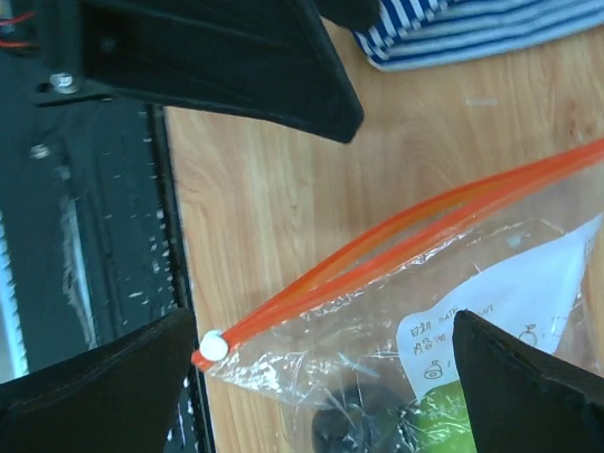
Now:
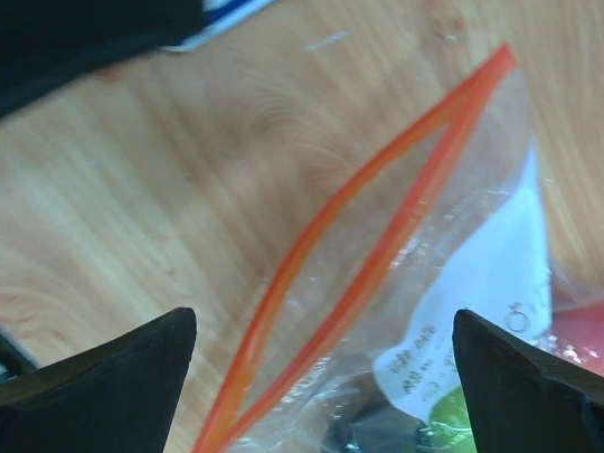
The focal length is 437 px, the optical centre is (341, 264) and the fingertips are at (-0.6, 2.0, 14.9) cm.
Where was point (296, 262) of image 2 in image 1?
[381, 235]
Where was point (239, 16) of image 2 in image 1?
[427, 62]
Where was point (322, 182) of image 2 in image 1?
[429, 195]
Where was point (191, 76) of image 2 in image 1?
[377, 87]
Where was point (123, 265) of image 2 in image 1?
[268, 188]
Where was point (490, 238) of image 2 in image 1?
[532, 262]
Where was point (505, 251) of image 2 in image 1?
[540, 278]
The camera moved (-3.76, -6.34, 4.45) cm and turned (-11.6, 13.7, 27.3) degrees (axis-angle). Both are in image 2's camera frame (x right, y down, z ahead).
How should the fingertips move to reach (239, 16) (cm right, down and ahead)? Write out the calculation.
In image 1: (427, 62)
Lens distortion: small
Corrected for the turn = (427, 62) rotated by (11.6, -13.7, -27.3) degrees = (190, -52)
Disparity in y = -52 − 16 = -68 px
Pixels from centre = -52 − 264 = -316 px
Depth = (focal length × move down − pixels from centre × move ahead) ÷ disparity = (437 × (-6.34) − (-316) × 4.45) ÷ (-68) = (-2770.58 − (-1406.2)) ÷ (-68) = -1364.38 ÷ (-68) = 20.1 cm
Right of the camera ≈ -4.7 cm
Down from the camera ≈ -11.6 cm
From the fingertips = (right, down, depth) − fingertips = (-4.7, -11.6, 20.1) − (-0.6, 2.0, 14.9) = (-4.1, -13.6, 5.2) cm
Would the fingertips close on that exact spot? no
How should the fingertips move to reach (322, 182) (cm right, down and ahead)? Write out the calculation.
In image 1: (429, 195)
Lens distortion: small
Corrected for the turn = (429, 195) rotated by (11.6, -13.7, -27.3) degrees = (264, 94)
Disparity in y = 94 − 182 = -88 px
Pixels from centre = 94 − 264 = -170 px
Depth = (focal length × move down − pixels from centre × move ahead) ÷ disparity = (437 × (-6.34) − (-170) × 4.45) ÷ (-88) = (-2770.58 − (-756.5)) ÷ (-88) = -2014.08 ÷ (-88) = 22.9 cm
Right of the camera = (x − centre x) × depth ÷ focal length = (322 − 341) × 22.9 ÷ 437 = -1.0 cm
Down from the camera = (y − centre y) × depth ÷ focal length = (182 − 264) × 22.9 ÷ 437 = -4.3 cm
From the fingertips = (right, down, depth) − fingertips = (-1.0, -4.3, 22.9) − (-0.6, 2.0, 14.9) = (-0.4, -6.3, 8.0) cm
Would the fingertips close on that exact spot? no
